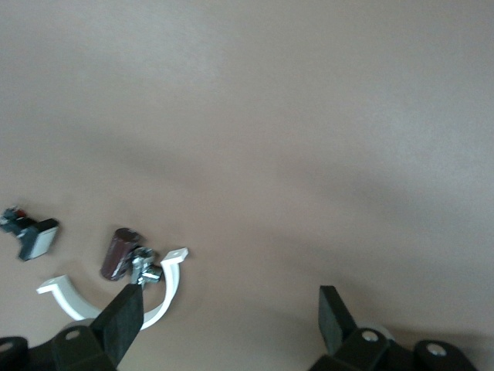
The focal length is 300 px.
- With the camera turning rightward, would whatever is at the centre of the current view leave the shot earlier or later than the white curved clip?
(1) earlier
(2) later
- (2) later
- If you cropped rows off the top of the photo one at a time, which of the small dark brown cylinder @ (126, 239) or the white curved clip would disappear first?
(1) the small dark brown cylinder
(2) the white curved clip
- (1) the small dark brown cylinder
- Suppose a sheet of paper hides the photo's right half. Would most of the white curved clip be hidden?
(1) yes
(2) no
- (2) no
